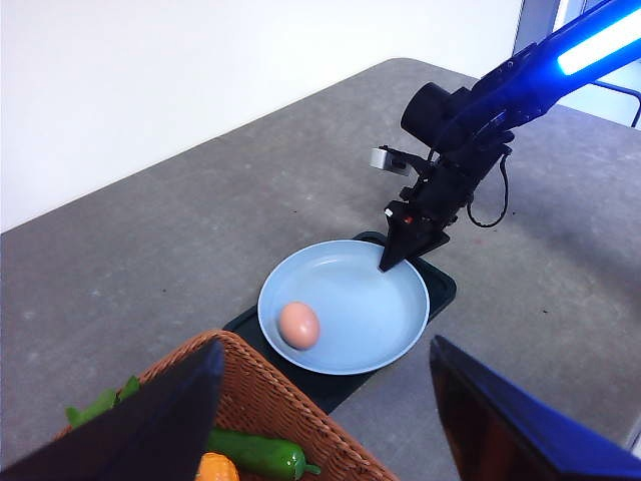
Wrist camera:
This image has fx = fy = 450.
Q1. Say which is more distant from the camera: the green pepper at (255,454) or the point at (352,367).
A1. The point at (352,367), it's more distant.

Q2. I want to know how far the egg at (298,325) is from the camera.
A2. The depth is 50.4 cm.

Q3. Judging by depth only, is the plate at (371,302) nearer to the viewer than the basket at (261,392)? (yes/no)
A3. No.

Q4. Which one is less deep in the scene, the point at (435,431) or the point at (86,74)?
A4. The point at (435,431) is closer to the camera.

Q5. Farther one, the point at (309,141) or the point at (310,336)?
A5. The point at (309,141) sits farther back.

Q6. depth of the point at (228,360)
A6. About 46.8 cm from the camera.

